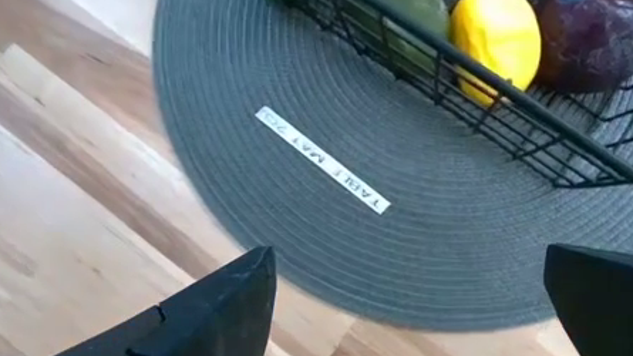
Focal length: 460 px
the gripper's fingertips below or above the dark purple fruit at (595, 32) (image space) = below
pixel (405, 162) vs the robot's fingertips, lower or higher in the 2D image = higher
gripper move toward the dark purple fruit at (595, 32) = 4 in right; 2 in up; 6 in forward
